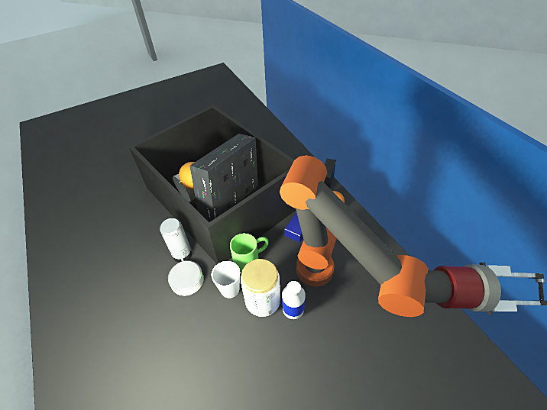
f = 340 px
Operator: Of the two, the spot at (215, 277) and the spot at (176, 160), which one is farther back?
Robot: the spot at (176, 160)
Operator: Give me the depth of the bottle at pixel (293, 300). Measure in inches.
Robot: 29.1 inches
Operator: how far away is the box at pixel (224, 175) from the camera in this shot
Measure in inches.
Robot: 33.6 inches
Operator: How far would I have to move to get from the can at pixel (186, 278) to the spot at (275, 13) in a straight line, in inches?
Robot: 47.7 inches
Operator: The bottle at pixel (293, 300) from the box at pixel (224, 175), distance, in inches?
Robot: 13.5 inches
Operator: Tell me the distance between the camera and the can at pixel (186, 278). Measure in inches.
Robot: 33.0 inches
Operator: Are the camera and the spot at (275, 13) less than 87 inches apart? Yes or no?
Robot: yes
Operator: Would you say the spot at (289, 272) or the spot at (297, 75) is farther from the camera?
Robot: the spot at (297, 75)
